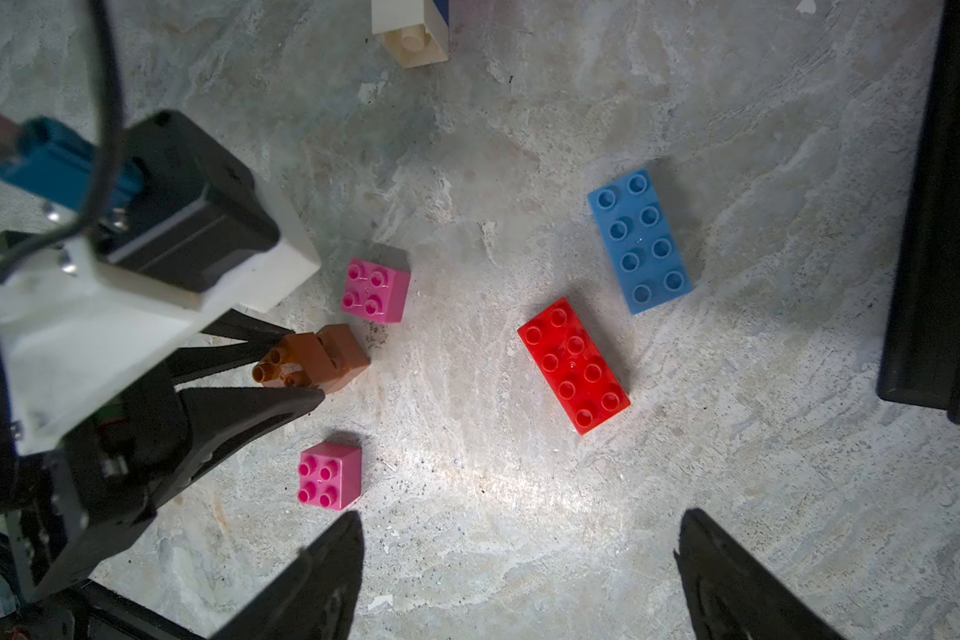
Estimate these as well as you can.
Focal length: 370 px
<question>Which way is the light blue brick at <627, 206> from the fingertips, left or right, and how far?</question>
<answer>right: 5.3 cm</answer>
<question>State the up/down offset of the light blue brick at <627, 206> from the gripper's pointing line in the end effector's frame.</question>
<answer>up: 5.4 cm</answer>
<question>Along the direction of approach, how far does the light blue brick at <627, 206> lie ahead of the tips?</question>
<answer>~12.4 cm</answer>
